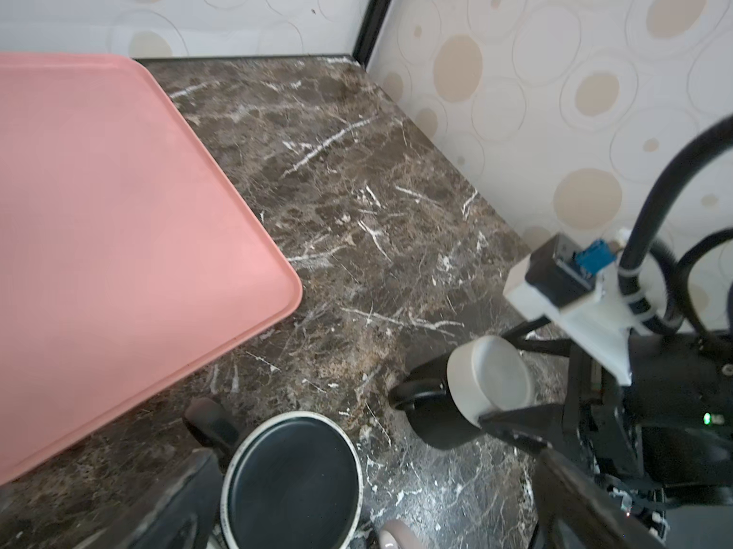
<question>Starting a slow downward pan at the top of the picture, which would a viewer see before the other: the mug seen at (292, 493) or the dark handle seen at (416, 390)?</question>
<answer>the dark handle</answer>
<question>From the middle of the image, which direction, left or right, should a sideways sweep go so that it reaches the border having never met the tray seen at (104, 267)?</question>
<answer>right</answer>
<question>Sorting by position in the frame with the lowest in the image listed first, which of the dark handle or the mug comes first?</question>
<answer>the mug</answer>
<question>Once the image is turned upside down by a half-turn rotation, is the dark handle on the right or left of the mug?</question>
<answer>left</answer>
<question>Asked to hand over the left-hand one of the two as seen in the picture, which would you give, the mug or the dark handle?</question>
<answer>the mug</answer>
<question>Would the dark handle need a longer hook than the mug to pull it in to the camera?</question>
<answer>yes</answer>
